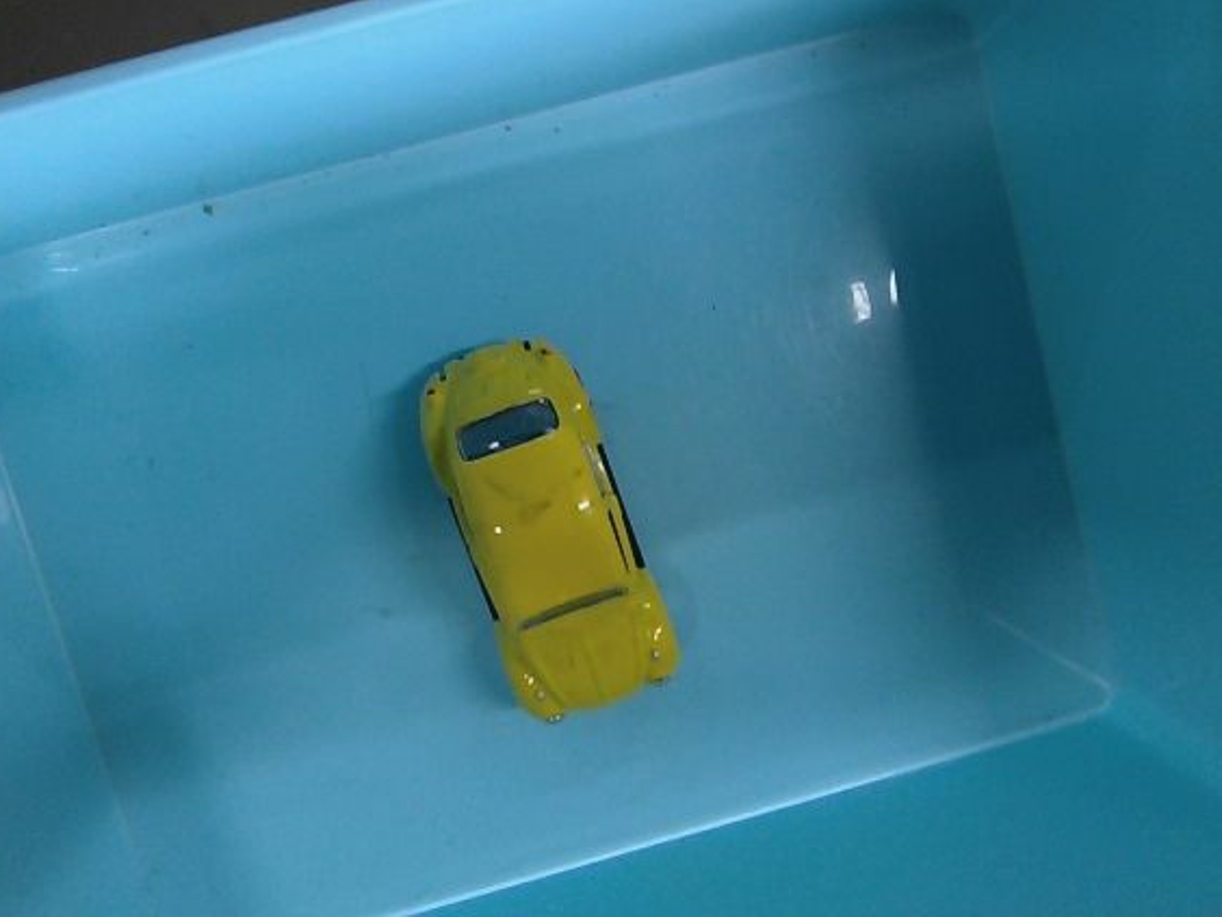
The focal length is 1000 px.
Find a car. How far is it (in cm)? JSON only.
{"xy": [512, 434], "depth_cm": 26.7}
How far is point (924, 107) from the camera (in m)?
0.30
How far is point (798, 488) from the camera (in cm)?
30.7
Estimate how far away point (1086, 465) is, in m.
0.30
